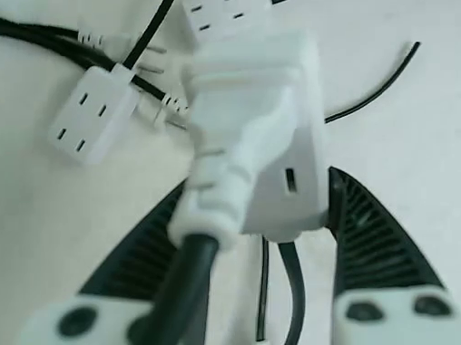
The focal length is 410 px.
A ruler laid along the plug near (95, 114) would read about 5.7 cm.
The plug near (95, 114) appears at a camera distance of 22.9 cm.
